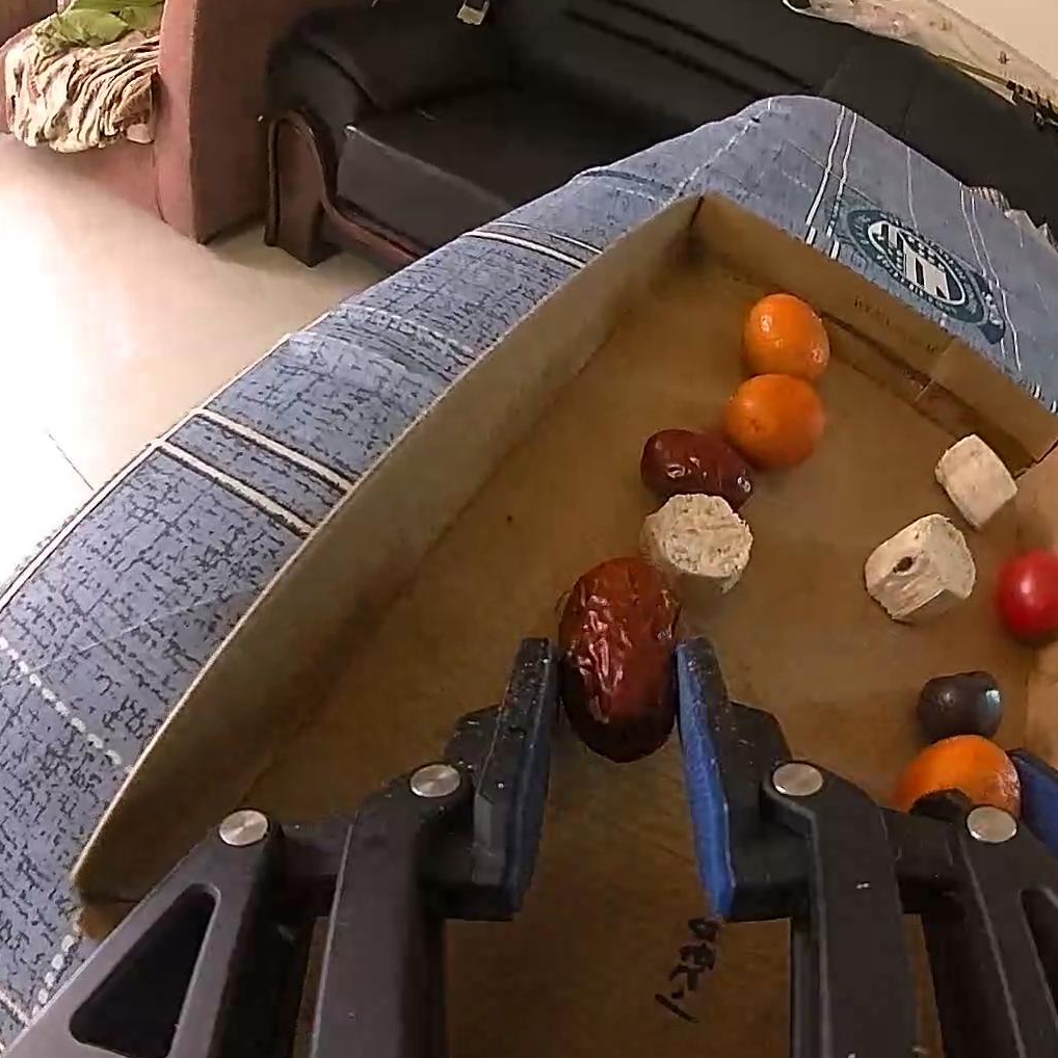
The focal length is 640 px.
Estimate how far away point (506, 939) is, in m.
0.099
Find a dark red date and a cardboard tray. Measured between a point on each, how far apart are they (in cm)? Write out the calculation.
Dark red date: at (618, 619), depth ≈ 12.1 cm
Cardboard tray: at (456, 549), depth ≈ 15.0 cm
Offset across the image ≈ 4.0 cm
Depth offset = 15.0 - 12.1 = 2.9 cm
Total distance = √(offset across the image² + depth offset²) = √(4.0² + 2.9²) = 4.9 cm
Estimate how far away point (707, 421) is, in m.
0.208
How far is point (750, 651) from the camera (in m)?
0.158
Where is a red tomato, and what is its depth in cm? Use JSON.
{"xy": [1034, 582], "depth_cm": 18.8}
